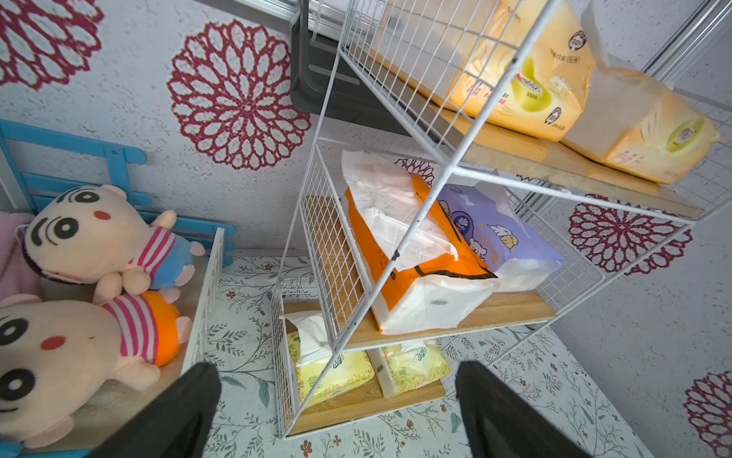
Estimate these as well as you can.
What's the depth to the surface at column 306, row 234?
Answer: It's about 11.7 inches away.
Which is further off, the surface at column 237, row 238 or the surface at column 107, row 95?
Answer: It would be the surface at column 237, row 238.
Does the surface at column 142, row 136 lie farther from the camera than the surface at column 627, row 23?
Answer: nope
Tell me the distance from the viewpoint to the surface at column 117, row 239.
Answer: About 11.3 inches from the camera.
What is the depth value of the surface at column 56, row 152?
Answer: Its depth is about 12.7 inches.
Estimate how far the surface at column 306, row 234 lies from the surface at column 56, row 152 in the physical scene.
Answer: Just about 14.5 inches.
